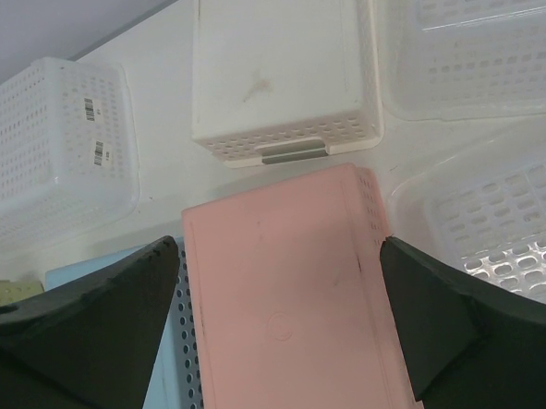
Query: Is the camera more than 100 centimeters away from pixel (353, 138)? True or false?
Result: false
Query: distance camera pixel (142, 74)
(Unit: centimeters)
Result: about 55.9 centimeters
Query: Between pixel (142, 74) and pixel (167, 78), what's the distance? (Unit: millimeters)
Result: about 54 millimeters
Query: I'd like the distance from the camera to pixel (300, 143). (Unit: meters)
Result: about 0.397 meters
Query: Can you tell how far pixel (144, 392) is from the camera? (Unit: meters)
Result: about 0.116 meters
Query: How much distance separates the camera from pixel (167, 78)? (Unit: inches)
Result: about 21.1 inches
